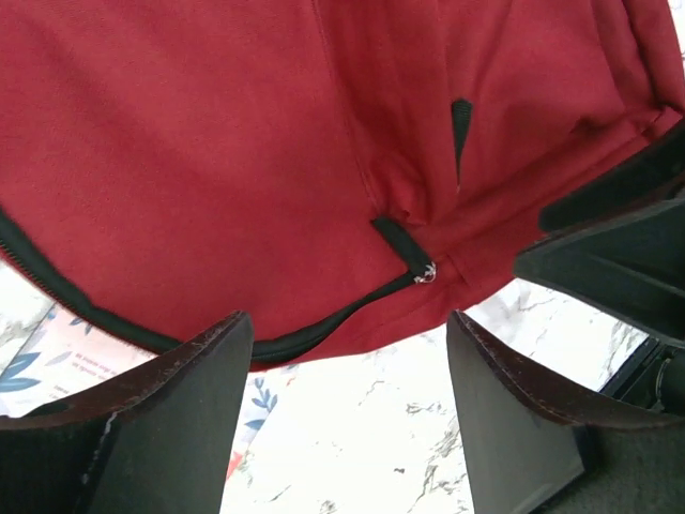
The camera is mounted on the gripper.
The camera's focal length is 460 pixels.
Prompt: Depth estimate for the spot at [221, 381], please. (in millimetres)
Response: about 117 mm

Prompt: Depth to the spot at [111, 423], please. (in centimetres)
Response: about 6.9 cm

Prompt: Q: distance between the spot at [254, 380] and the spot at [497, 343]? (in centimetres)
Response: about 18.9 cm

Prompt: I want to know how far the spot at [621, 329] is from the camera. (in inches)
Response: about 15.9 in

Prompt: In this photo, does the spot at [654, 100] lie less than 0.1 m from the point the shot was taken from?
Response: nope

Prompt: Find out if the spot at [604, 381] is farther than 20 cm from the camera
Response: yep

